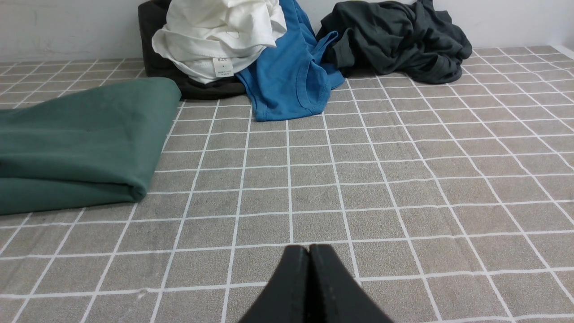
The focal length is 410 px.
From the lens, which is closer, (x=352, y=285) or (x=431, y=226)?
(x=352, y=285)

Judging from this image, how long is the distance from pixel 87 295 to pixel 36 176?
135 mm

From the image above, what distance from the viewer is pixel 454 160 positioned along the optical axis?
1.411 ft

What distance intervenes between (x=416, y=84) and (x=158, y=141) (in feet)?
1.217

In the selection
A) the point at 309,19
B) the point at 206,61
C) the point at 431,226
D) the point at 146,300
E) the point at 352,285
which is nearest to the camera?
the point at 352,285

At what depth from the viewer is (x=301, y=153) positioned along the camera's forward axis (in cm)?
45.1

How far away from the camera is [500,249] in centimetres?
32.2

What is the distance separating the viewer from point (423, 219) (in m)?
0.354

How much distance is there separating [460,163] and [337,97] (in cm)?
21.1

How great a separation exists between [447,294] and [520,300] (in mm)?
49

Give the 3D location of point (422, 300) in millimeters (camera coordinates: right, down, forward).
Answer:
(89, 92, 286)

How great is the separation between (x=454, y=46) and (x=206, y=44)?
378 mm

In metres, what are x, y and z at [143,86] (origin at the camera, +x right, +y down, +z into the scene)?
(-0.182, -0.098, 0.488)

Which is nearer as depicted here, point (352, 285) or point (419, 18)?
point (352, 285)

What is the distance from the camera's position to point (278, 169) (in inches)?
16.76

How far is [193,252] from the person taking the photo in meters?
0.326

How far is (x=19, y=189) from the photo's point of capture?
14.13 inches

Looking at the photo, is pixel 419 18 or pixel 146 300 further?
pixel 419 18

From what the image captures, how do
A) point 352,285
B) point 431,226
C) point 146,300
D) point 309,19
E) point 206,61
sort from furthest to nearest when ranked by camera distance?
point 309,19
point 206,61
point 431,226
point 146,300
point 352,285

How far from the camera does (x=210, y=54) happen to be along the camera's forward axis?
0.544m

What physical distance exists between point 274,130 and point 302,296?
41.8cm

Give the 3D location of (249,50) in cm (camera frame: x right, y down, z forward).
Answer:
(-6.2, -15.8, 54.7)

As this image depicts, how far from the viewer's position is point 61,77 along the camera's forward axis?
64.8 centimetres
